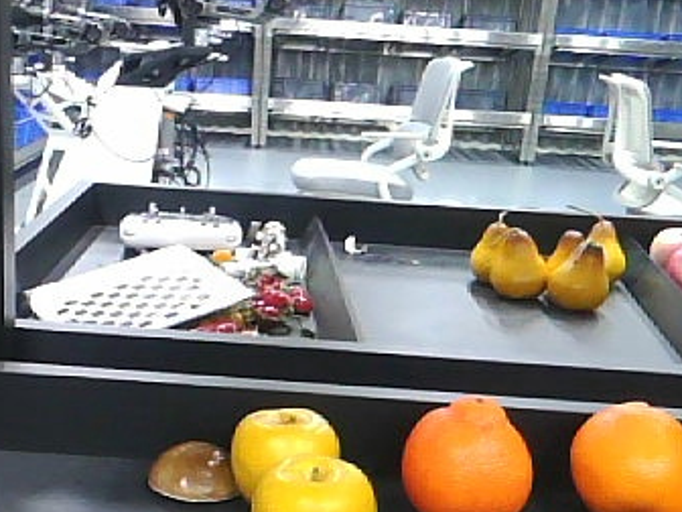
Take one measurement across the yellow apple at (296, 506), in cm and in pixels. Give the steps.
Actual size ≈ 8.1 cm
Endpoints: (252, 506), (376, 506)
Apparent size = 376 - 252 = 124 px
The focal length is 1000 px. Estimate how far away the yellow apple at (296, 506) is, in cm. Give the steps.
Distance from the camera = focal length * actual size / apparent size = 1000 * 8.1 / 124 = 65.3 cm
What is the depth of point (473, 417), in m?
0.728
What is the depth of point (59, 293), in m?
1.166
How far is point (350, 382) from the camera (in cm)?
90.0
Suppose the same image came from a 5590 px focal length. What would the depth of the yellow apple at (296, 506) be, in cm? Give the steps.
Distance from the camera = focal length * actual size / apparent size = 5590 * 8.1 / 124 = 365.2 cm
